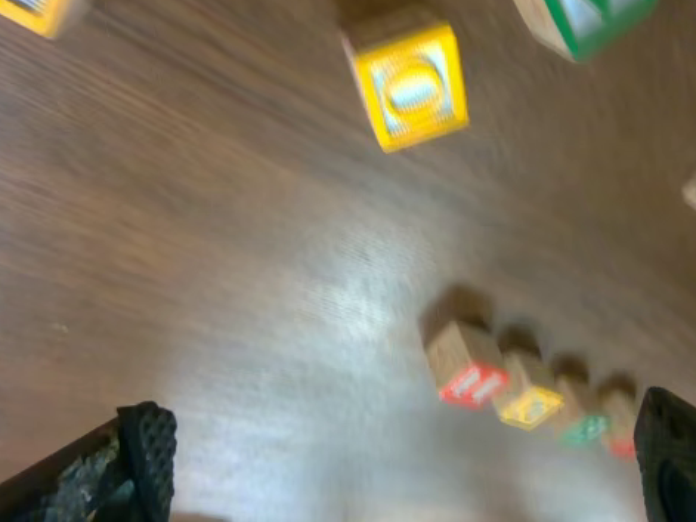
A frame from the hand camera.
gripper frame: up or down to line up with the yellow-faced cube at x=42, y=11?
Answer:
up
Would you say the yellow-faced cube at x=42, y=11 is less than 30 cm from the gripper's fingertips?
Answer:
yes
